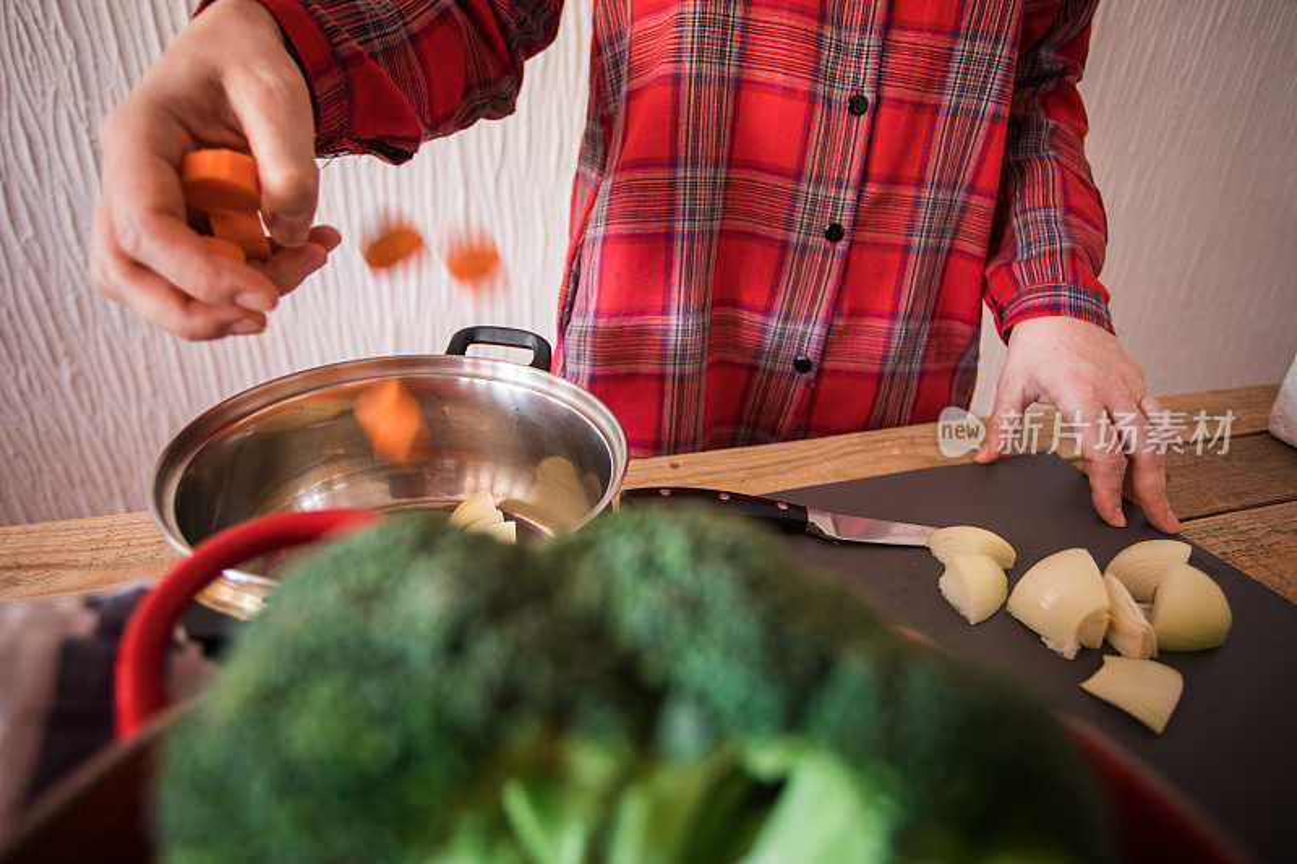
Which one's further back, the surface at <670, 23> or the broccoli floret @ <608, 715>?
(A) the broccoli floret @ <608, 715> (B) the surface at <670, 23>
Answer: B
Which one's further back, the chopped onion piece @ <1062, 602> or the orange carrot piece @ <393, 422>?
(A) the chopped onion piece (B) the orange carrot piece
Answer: B
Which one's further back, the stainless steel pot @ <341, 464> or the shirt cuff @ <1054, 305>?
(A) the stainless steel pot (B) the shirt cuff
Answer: B
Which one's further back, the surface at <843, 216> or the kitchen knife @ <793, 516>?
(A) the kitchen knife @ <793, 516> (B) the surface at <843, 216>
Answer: B
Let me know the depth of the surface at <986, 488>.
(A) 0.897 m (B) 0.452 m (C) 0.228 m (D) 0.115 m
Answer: B
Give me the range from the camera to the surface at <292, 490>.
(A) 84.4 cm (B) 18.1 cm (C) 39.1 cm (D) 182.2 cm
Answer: C
